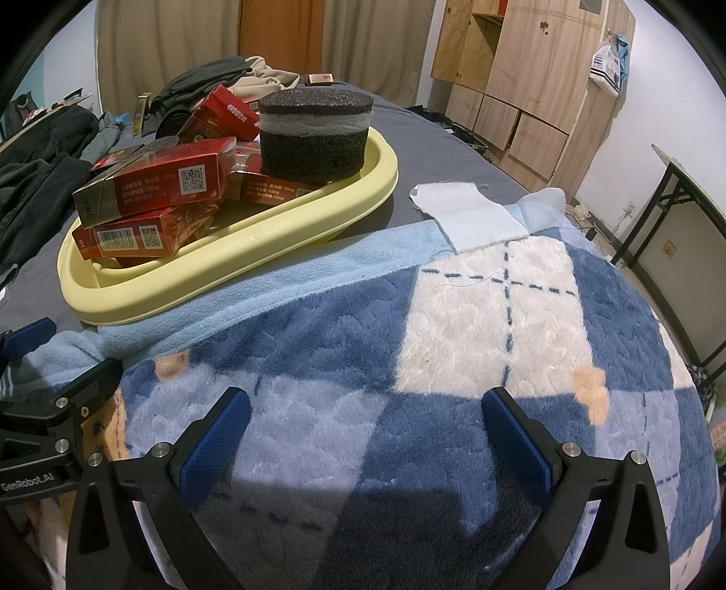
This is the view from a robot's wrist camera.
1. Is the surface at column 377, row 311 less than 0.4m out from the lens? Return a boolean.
True
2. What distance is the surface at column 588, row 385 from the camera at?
About 0.143m
